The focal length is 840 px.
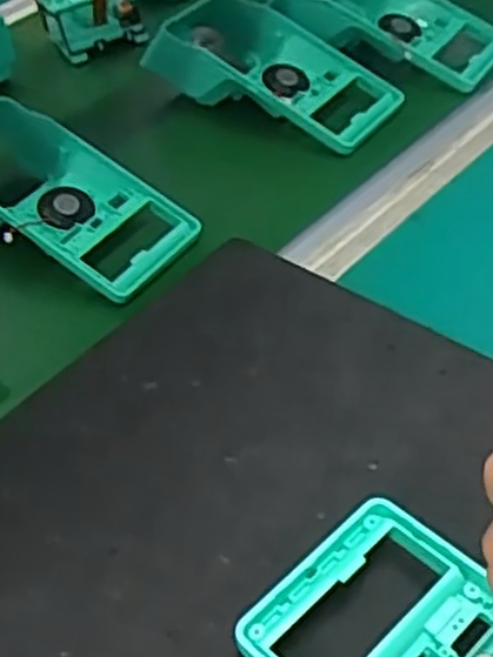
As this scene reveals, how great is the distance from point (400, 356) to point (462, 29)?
1.227ft

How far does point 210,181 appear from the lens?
24.32 inches

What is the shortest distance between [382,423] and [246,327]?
0.08 metres

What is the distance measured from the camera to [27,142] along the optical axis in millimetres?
562

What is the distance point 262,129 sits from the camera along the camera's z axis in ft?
1.98

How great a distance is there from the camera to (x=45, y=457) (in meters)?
0.36

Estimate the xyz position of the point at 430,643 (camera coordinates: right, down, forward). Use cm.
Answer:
(6.2, 10.7, 28.1)

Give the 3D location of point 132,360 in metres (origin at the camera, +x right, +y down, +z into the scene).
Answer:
(-0.055, 0.015, 0.396)

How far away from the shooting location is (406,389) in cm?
37.9

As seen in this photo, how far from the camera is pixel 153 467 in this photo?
0.36 meters

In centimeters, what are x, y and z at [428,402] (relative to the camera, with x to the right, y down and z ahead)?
(8.1, 3.3, 37.4)

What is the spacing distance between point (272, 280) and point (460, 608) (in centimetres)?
19.9

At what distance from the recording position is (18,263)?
1.693 feet

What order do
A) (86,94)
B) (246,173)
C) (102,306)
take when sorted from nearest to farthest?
(102,306)
(246,173)
(86,94)

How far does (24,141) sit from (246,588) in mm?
365

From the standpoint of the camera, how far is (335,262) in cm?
49.3

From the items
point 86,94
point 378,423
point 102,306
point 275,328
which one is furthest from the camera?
point 86,94

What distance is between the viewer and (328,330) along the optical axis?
1.327ft

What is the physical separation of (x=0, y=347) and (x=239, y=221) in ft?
0.71

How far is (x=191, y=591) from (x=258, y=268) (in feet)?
0.60

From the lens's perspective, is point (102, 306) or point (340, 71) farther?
point (340, 71)

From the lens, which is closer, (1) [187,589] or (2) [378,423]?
(1) [187,589]

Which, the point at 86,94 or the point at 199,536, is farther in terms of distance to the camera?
the point at 86,94
